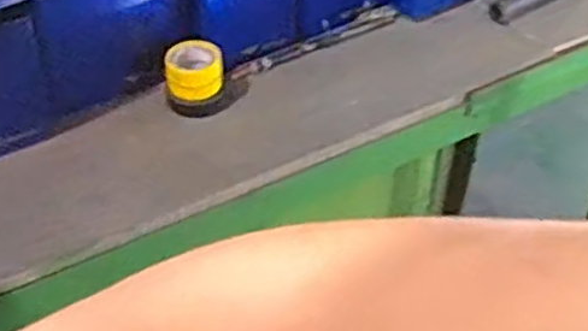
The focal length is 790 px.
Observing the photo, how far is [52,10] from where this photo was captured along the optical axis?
0.73 m

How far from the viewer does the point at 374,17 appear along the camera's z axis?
92.9cm

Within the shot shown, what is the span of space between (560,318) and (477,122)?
658 mm

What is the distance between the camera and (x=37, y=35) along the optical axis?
72.3 centimetres

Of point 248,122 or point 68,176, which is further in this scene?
point 248,122

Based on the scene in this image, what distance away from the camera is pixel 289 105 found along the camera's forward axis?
2.712 ft

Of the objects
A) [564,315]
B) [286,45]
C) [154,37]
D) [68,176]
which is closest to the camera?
[564,315]

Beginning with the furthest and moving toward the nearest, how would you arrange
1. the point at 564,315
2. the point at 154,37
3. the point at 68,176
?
the point at 154,37 → the point at 68,176 → the point at 564,315

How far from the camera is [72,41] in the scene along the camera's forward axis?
753mm

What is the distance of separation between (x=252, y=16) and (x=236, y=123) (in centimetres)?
12.6

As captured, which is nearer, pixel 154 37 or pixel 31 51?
pixel 31 51

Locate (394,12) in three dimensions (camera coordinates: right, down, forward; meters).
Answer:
(0.117, -0.180, 0.934)

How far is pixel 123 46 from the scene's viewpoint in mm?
790

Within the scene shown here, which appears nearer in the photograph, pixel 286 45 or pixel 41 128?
pixel 41 128

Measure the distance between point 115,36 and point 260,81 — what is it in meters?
0.16

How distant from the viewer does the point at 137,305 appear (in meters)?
0.28

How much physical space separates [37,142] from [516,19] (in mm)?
571

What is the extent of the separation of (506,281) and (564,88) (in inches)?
28.66

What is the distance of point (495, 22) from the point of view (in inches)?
37.15

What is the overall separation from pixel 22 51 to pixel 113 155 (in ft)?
0.43

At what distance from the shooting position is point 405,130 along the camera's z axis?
834 mm

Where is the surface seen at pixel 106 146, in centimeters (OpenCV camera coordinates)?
(-18.3, -1.9, 75.6)

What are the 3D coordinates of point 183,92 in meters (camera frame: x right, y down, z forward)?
(-0.112, -0.074, 0.785)
